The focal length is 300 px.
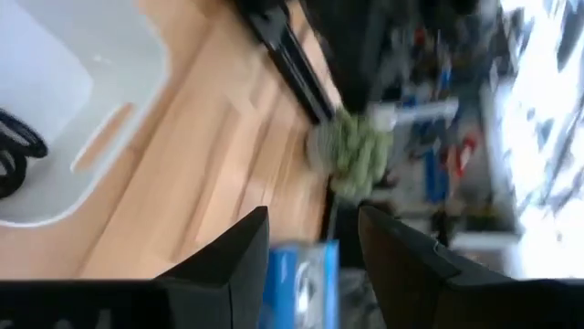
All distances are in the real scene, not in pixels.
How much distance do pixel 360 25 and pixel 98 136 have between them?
0.695 feet

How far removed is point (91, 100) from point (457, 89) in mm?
4715

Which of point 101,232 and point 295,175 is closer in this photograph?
point 101,232

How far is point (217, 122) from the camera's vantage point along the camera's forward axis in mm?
351

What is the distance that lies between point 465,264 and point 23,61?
26.4 cm

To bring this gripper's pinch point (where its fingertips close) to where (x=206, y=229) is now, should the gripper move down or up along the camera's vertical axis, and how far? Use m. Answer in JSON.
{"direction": "down", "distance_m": 0.052}

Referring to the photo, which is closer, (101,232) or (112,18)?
(112,18)

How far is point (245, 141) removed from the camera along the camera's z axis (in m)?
0.398

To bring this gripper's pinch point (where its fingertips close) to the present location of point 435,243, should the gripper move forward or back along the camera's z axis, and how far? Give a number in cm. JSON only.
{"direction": "back", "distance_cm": 3.3}

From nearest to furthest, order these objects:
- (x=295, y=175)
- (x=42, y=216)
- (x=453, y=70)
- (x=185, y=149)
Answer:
(x=42, y=216) < (x=185, y=149) < (x=295, y=175) < (x=453, y=70)

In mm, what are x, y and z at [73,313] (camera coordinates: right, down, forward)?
(-27, 18, 36)

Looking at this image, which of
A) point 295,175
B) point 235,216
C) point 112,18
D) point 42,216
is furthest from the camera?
point 295,175

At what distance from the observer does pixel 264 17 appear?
1.346 feet

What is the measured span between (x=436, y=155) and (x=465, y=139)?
43.0cm

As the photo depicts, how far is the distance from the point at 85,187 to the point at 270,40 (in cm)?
32.9

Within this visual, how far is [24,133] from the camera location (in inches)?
7.06

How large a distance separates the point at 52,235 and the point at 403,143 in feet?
15.507

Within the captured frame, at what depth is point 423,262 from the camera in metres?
0.066

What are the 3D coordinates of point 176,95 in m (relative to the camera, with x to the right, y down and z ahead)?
(-0.118, -0.073, 0.303)

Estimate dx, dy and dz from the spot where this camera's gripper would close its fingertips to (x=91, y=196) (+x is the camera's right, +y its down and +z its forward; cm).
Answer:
(-16.4, 0.5, 11.6)

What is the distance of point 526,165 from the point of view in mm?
3160

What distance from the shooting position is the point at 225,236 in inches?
3.06

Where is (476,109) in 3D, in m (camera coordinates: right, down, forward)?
(2.545, -0.778, 4.010)

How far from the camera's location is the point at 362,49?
6.71 inches

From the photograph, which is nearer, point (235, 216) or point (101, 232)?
point (101, 232)

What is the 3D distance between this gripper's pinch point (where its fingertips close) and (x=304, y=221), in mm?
425

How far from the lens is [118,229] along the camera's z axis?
241mm
